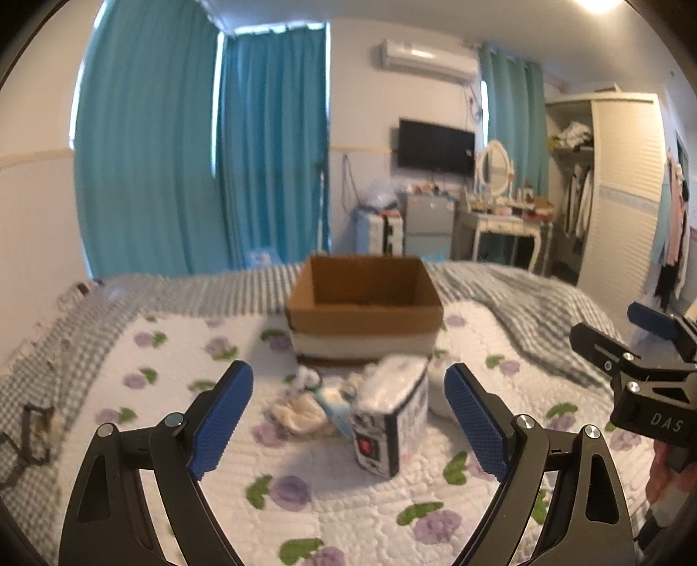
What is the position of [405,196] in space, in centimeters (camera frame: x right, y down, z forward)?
(44.0, -69.3, 181.6)

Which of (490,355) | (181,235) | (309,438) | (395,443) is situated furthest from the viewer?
(181,235)

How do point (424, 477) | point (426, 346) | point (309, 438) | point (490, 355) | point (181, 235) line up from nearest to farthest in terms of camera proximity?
point (424, 477)
point (309, 438)
point (426, 346)
point (490, 355)
point (181, 235)

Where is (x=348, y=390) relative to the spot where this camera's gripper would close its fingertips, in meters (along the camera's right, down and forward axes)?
(0.005, 0.086, 0.187)

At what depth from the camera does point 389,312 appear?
0.348 m

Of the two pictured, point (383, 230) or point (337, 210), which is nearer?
point (383, 230)

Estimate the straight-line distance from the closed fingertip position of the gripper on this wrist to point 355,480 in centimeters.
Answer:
20.1

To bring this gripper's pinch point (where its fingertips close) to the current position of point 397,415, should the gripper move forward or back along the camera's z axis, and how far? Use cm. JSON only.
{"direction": "forward", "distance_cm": 7.1}

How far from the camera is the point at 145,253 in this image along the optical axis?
3.345 ft

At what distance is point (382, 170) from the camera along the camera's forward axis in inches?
80.18

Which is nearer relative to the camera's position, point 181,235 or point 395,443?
point 395,443

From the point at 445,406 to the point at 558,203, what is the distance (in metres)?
3.114

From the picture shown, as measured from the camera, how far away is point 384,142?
6.372 feet

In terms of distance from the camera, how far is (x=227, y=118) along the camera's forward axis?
5.595 feet

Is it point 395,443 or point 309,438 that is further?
point 309,438

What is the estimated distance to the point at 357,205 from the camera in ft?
7.033

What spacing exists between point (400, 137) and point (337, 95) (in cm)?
63.7

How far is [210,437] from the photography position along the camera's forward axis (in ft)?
0.234

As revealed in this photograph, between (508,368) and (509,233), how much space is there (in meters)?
1.975

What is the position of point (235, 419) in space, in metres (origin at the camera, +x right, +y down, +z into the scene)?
(-0.043, 0.050, 0.092)

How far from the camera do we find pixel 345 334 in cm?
36.5

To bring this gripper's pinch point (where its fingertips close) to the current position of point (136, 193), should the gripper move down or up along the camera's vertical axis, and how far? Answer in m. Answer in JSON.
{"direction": "up", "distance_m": 0.494}

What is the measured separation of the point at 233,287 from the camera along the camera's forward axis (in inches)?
24.01

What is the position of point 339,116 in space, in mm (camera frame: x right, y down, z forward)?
(-45, -1432, 1844)

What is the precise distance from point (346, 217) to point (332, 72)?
131.9 centimetres

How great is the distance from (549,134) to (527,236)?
125.7cm

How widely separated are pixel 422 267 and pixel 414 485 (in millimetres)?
359
